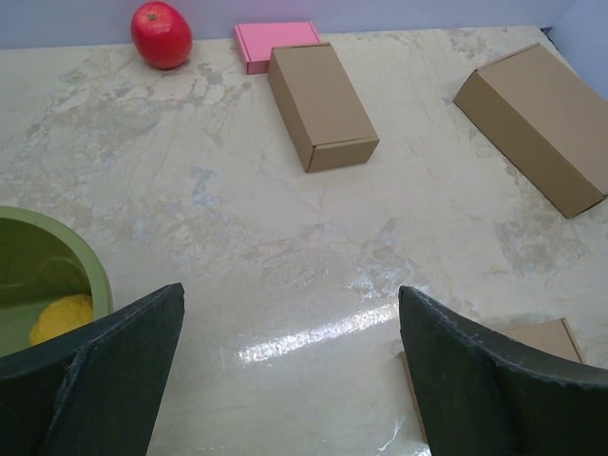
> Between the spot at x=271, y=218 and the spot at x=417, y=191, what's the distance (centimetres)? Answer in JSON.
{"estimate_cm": 21.0}
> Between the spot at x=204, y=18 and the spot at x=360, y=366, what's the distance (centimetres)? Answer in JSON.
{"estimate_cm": 52.6}
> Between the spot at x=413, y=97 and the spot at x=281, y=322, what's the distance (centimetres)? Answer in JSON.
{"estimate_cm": 42.4}
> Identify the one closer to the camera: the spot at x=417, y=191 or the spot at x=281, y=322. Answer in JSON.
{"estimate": "spot at x=281, y=322"}
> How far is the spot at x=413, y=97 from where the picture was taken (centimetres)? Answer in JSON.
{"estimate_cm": 59.9}
